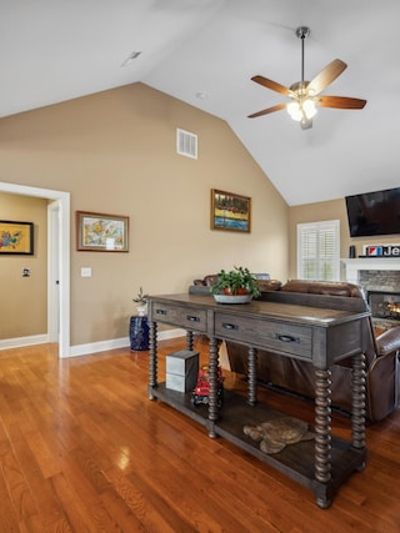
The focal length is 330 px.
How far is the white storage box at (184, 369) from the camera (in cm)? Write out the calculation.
Opposite edges: (184, 349), (184, 394)
Real size: about 37.1 cm
Size in pixels = 394 - 349 = 45 px
Depth = focal length * real size / size in pixels = 330 * 37.1 / 45 = 272.1 cm
